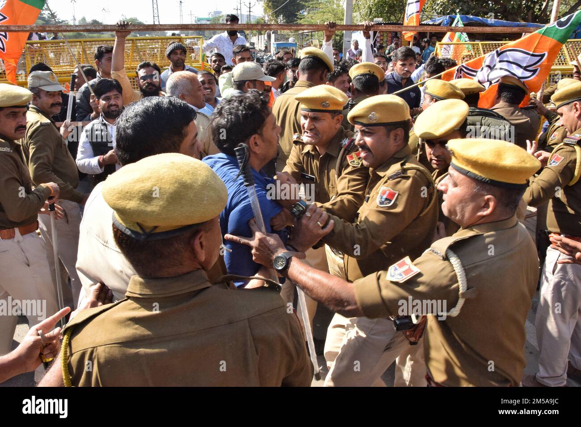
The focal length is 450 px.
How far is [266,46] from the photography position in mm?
50406

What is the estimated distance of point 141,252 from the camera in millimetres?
1459

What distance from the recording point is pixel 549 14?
2061cm

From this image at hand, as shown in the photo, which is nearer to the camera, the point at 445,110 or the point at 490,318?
the point at 490,318

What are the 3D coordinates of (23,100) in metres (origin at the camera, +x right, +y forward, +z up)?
(-2.06, 3.48, 0.87)

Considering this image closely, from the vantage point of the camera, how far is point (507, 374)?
82.4 inches

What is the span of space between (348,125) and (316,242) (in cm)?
244

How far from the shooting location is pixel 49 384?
1.44 metres

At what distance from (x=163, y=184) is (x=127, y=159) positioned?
0.99 metres

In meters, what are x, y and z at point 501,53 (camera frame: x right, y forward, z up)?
(2.40, 5.14, 1.82)

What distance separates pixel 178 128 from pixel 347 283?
1165 mm

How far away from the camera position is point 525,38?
5004mm

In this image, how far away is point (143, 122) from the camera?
88.3 inches

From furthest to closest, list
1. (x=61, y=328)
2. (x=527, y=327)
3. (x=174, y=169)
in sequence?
1. (x=527, y=327)
2. (x=61, y=328)
3. (x=174, y=169)

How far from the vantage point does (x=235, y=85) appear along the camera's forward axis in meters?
5.51

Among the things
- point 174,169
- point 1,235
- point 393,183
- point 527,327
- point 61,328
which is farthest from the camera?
point 527,327

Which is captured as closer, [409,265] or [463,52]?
[409,265]

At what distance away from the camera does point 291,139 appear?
4910 millimetres

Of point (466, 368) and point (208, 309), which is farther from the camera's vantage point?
point (466, 368)

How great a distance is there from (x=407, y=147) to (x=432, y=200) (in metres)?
0.42

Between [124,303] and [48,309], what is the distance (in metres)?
2.91

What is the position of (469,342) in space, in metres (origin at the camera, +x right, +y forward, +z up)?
(0.82, 2.07, -0.59)

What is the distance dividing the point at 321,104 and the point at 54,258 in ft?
9.76
